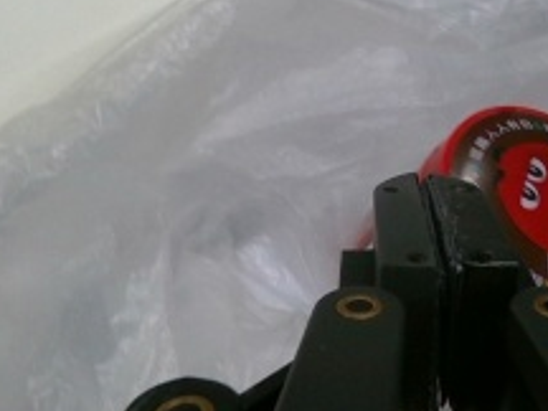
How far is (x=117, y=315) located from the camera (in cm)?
17.1

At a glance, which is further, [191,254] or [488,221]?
[191,254]

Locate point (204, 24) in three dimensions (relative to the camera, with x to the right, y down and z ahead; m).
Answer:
(-0.026, -0.072, 0.226)

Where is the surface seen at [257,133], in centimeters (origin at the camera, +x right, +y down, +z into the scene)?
(-0.5, -2.7, 21.1)

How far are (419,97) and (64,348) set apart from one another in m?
0.168

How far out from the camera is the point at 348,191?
0.671 ft

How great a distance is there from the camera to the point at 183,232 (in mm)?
186

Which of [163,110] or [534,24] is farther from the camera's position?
[534,24]

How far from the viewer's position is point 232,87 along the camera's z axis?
0.219m

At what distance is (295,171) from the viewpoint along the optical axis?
20.4 cm

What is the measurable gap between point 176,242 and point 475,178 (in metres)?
0.099

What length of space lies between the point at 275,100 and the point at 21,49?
89 millimetres

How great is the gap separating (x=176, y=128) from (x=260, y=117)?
0.031 metres

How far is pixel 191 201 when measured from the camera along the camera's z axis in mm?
192

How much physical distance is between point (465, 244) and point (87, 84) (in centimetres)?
16.3

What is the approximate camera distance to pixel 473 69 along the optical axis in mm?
257

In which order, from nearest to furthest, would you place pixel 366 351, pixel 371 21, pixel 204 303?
pixel 366 351, pixel 204 303, pixel 371 21

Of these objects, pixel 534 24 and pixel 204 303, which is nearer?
pixel 204 303

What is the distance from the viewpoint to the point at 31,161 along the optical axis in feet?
0.615

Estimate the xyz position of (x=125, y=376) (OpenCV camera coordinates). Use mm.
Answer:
(-41, 49, 164)

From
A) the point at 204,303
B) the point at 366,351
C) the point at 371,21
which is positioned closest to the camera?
the point at 366,351

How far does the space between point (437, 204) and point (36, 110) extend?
0.150 meters

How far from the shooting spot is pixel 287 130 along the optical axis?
8.44 inches
